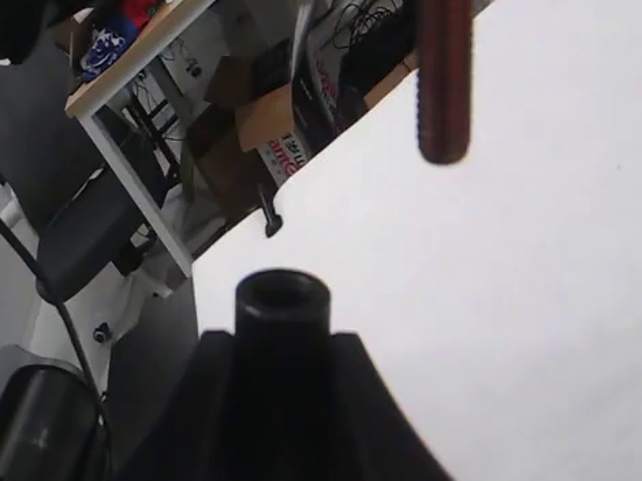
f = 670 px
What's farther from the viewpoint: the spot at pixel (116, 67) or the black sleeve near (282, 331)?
The spot at pixel (116, 67).
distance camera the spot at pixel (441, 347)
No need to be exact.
41cm.
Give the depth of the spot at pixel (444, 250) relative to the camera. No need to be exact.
46cm.
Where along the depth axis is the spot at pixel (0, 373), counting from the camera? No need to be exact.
25cm.
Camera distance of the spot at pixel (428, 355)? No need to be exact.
41cm.
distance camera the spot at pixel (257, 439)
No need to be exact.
10cm.
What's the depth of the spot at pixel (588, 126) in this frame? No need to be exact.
45cm.
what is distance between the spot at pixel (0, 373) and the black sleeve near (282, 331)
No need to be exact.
19cm.
